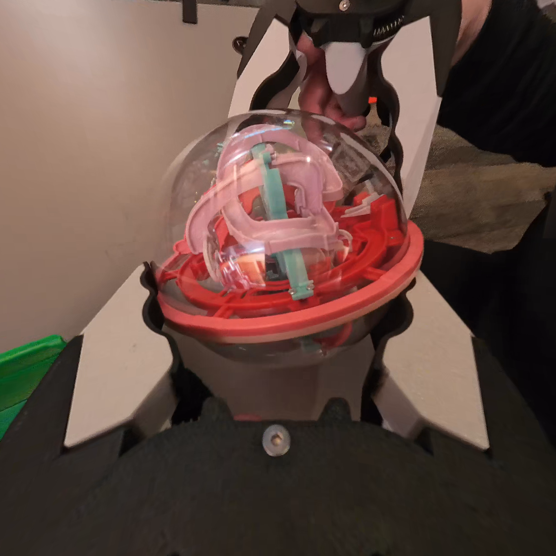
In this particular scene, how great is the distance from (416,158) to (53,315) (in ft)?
1.002

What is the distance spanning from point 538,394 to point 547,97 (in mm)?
276

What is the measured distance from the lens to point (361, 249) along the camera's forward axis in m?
0.097

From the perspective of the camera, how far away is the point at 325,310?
0.085 meters

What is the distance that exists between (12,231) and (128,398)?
0.901 feet

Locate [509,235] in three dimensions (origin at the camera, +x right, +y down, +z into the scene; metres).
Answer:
(1.249, -0.229, 1.260)

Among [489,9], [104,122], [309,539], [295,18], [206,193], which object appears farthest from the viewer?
[104,122]

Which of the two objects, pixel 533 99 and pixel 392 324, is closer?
pixel 392 324

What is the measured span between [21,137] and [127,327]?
1.028ft

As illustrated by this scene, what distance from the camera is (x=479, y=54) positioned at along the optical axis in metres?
0.196

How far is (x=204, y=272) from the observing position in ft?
0.325

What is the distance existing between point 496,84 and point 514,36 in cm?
3.1

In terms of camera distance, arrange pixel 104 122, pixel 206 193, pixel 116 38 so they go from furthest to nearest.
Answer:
1. pixel 116 38
2. pixel 104 122
3. pixel 206 193

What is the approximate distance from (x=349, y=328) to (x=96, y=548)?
9.1cm

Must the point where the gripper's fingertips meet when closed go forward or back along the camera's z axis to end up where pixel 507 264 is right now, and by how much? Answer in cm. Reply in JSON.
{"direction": "forward", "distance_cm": 16.5}

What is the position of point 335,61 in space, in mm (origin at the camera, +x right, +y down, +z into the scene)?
(39, -147, 158)

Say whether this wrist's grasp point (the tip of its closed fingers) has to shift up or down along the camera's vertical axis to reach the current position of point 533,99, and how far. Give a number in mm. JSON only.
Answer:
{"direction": "up", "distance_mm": 149}

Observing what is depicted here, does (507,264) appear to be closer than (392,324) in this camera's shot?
No

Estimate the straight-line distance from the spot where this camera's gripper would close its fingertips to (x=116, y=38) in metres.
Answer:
0.374

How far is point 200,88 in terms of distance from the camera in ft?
0.966

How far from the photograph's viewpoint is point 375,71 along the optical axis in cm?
16.5

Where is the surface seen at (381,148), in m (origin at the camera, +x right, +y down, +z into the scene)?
(0.559, -0.696, 1.255)

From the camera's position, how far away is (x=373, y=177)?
0.109 meters

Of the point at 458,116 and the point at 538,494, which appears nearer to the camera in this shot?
the point at 538,494

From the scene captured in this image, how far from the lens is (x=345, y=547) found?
0.037 m

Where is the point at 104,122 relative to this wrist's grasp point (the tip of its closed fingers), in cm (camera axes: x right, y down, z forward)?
(-19.5, -16.0, 11.0)

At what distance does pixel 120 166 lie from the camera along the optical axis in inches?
9.95
